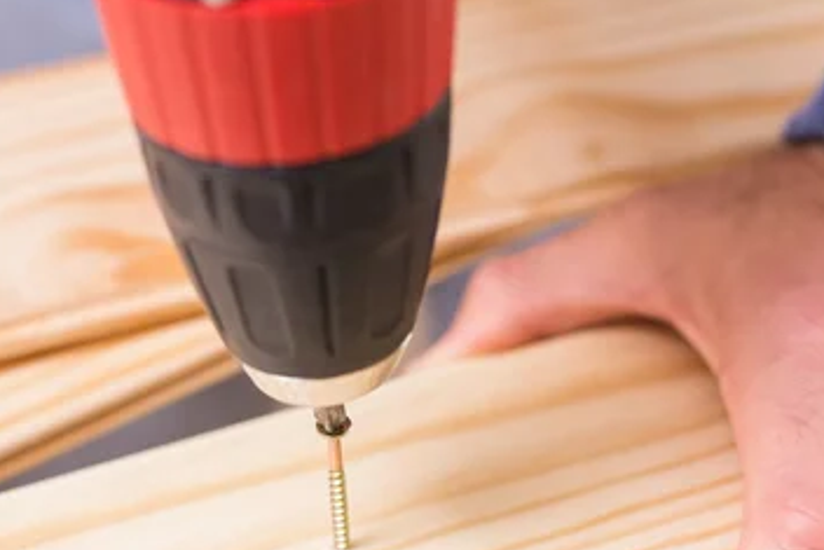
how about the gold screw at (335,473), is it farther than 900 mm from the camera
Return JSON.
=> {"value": false}
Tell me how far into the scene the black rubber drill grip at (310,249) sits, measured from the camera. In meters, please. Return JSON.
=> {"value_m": 0.348}
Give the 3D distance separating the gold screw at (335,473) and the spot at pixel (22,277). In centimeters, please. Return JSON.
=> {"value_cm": 11.6}
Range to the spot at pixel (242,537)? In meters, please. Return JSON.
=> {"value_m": 0.427}
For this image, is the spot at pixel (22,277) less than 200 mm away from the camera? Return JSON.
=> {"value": false}
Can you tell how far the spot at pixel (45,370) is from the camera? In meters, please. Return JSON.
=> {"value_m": 0.468}
